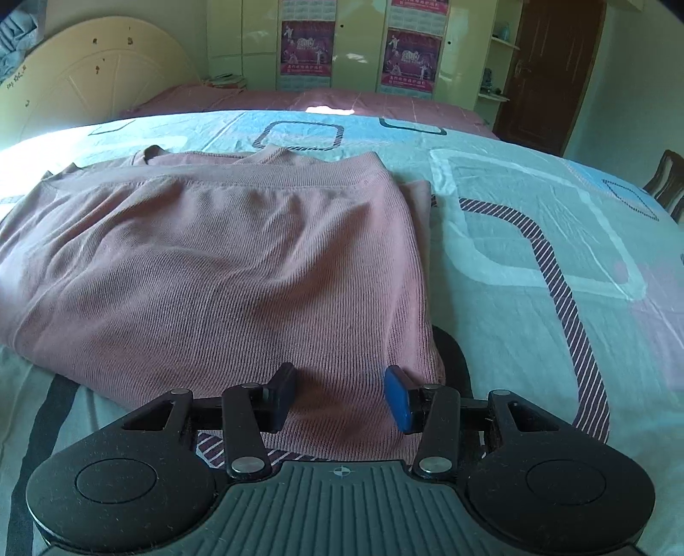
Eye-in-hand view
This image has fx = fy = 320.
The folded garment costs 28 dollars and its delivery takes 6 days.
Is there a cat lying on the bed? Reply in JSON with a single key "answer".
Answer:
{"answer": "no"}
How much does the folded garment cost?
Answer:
28 dollars
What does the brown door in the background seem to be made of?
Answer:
Wood
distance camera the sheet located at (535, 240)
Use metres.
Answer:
Maybe 0.257 m.
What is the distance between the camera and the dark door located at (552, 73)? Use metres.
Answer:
Maybe 1.902 m.
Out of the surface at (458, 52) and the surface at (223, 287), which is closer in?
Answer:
The surface at (223, 287) is in front.
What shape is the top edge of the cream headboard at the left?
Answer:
Curved, like an arch
